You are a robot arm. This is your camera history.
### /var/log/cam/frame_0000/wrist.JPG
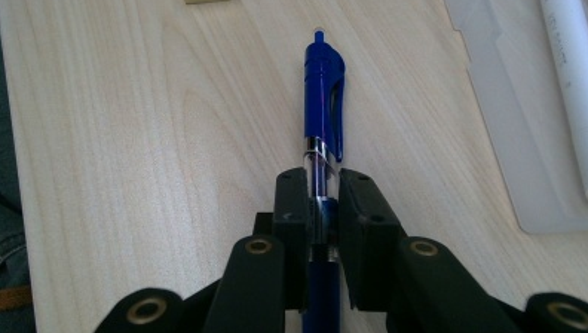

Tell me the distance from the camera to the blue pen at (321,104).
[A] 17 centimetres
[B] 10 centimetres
[B]
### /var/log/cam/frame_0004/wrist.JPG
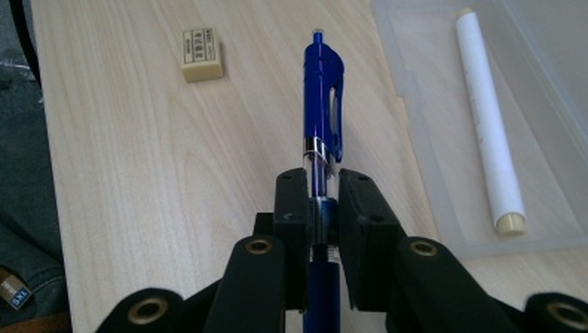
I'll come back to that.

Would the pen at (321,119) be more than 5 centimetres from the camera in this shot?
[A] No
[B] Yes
[B]
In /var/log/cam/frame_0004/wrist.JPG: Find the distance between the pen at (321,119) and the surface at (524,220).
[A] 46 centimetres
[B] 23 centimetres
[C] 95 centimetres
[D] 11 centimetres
[D]
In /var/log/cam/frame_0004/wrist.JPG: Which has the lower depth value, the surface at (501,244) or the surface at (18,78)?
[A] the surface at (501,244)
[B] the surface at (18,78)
[A]
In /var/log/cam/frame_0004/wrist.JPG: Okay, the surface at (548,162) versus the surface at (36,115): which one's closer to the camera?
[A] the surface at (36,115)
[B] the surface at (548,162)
[B]
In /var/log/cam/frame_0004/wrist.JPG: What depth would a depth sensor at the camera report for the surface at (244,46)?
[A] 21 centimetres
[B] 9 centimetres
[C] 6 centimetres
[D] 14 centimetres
[A]
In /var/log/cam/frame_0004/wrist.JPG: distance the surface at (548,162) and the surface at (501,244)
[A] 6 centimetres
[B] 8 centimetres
[A]
